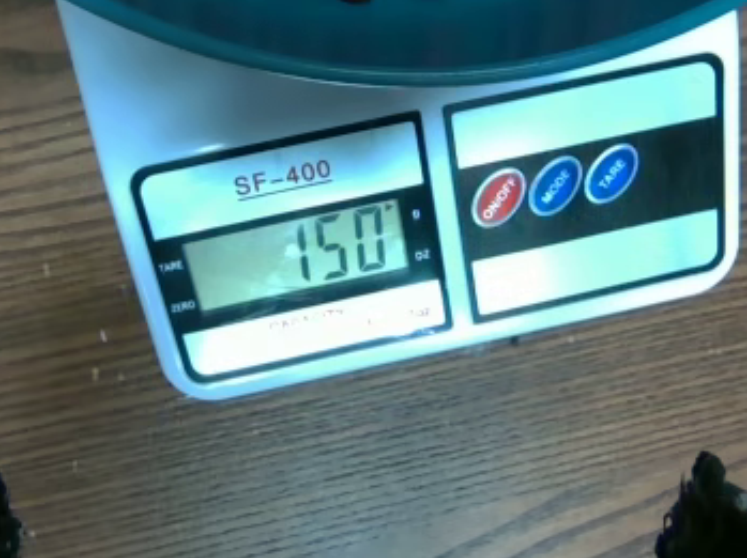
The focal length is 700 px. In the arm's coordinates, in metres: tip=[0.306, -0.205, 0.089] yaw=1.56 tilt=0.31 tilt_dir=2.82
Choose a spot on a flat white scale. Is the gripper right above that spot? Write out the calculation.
Flat white scale: pixel (589, 272)
Spot straight below the gripper: (322, 342)
Gap right in the image ≈ 0.069 m
Gap up in the image ≈ 0.018 m
Image right, in the arm's axes = (cos(yaw), sin(yaw)) = (cos(1.56), sin(1.56)) = (0.011, 1.000)
Image up, in the arm's axes = (-sin(yaw), cos(yaw)) = (-1.000, 0.011)
Move = gap right · image right + gap up · image up = 0.069 · (0.011, 1.000) + 0.018 · (-1.000, 0.011) = (-0.017, 0.069) m
Goal = tip + move = (0.306, -0.205) + (-0.017, 0.069) = (0.289, -0.136) m
Distance to move = √((-0.017)² + 0.069²) = 0.071 m
Lined up (within 0.02 m)? 0.071 ≥ 0.02, so no
